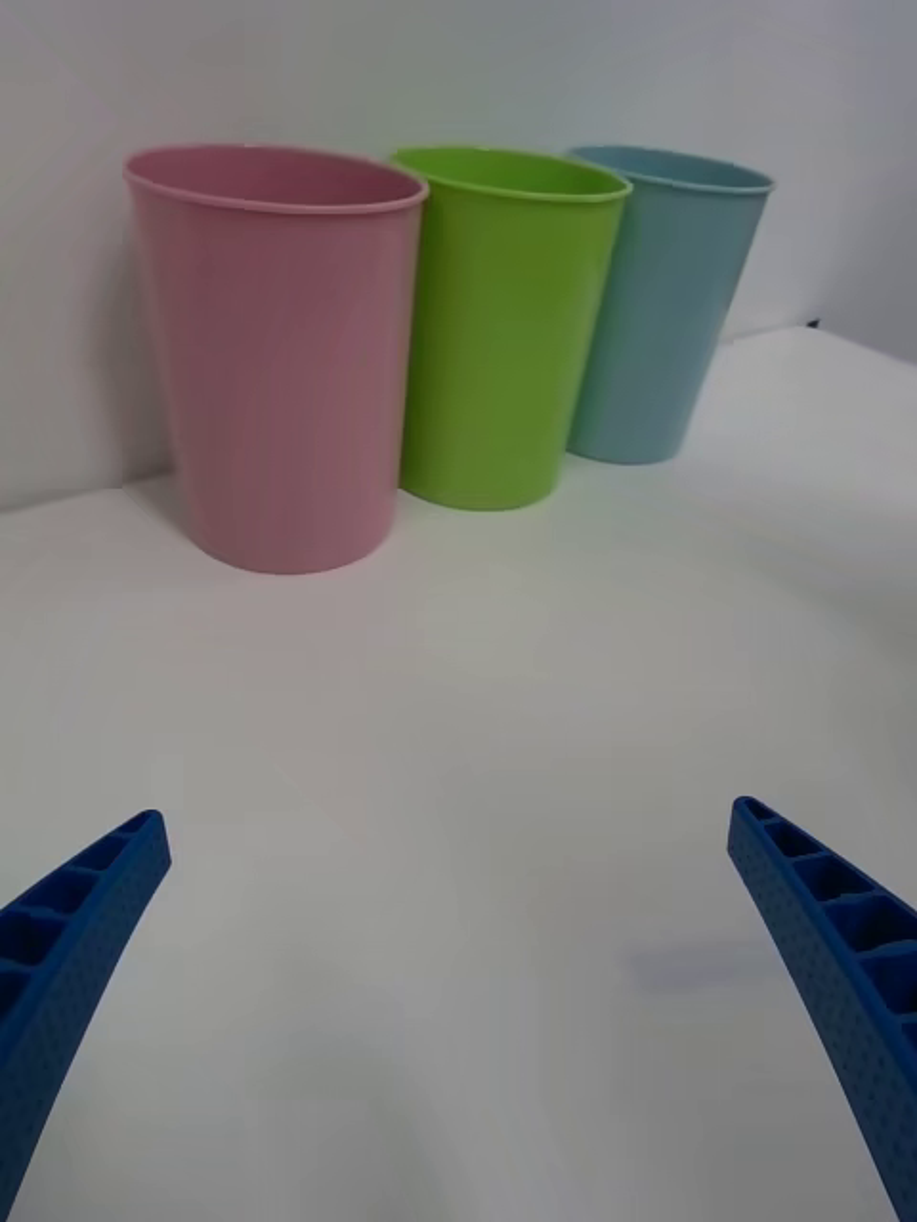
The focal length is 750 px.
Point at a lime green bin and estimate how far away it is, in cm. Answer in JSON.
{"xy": [511, 277], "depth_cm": 46.8}
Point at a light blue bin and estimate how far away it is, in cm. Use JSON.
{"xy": [682, 243], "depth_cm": 54.6}
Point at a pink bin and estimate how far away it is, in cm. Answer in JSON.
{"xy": [281, 319], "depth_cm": 38.9}
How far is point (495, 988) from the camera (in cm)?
29.2
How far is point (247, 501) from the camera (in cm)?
46.1
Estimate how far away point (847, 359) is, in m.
0.931
